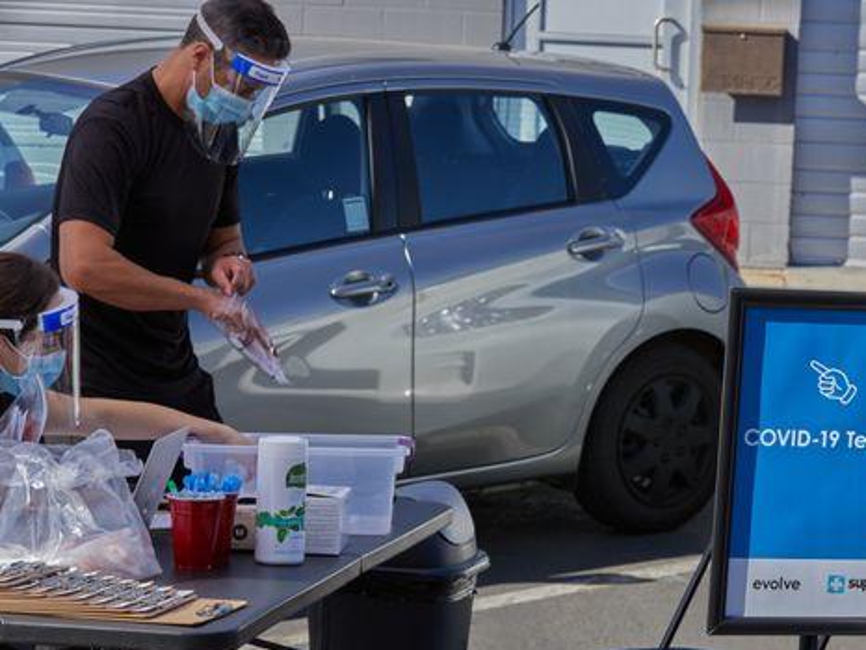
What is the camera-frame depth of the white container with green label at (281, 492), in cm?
560.8
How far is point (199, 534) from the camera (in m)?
5.517
